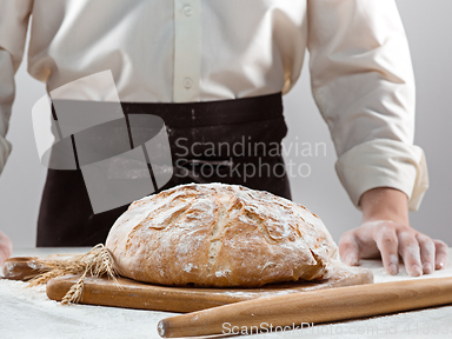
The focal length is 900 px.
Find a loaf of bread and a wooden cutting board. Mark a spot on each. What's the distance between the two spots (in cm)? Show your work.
Loaf of bread: at (219, 238), depth: about 101.1 cm
Wooden cutting board: at (173, 293), depth: about 97.0 cm
Offset across the image: about 7.6 cm
Depth offset = 101.1 - 97.0 = 4.1 cm
Straight-line distance = sqrt(offset across the image^2 + depth offset^2) = sqrt(7.6^2 + 4.1^2) = 8.6 cm
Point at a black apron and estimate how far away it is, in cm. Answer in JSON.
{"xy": [194, 159], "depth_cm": 151.4}
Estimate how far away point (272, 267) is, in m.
0.99
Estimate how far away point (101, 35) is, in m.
1.54
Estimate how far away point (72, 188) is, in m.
1.54
